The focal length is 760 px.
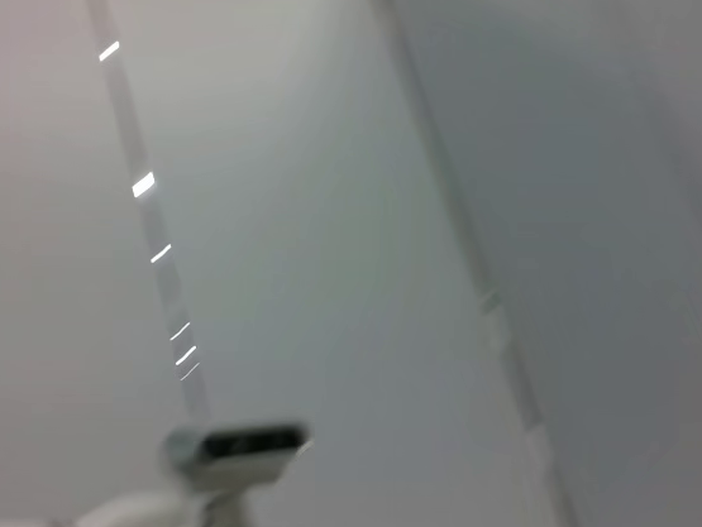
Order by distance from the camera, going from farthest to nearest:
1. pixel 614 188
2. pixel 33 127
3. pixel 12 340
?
pixel 33 127
pixel 12 340
pixel 614 188

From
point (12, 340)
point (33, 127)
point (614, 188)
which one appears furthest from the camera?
point (33, 127)

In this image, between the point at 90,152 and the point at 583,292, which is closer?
the point at 583,292

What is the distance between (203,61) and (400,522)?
64.3 cm

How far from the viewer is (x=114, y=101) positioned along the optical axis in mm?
987

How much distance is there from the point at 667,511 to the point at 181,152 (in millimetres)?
696

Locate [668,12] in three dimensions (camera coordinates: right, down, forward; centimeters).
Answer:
(27.0, -21.4, 65.3)

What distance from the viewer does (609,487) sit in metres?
0.866

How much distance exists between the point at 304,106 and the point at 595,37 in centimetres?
42.7

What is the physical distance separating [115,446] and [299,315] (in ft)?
0.837

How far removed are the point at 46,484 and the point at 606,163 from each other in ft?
2.171

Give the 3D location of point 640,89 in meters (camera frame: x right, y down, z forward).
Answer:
(0.263, -0.159, 0.697)

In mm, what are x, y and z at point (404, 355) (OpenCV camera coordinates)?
(67, 116, 957)

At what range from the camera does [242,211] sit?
97.3 centimetres

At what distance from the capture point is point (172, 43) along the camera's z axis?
3.396 ft

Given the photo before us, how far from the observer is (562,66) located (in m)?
0.800

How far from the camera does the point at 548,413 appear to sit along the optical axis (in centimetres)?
95.6

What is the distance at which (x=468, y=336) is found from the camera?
98.5cm

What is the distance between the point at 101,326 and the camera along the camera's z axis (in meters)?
0.883

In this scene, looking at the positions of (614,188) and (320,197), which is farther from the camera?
(320,197)

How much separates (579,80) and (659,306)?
0.240m

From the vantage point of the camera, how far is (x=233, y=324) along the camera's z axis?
36.27 inches

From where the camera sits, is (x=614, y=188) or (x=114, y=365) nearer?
(x=614, y=188)
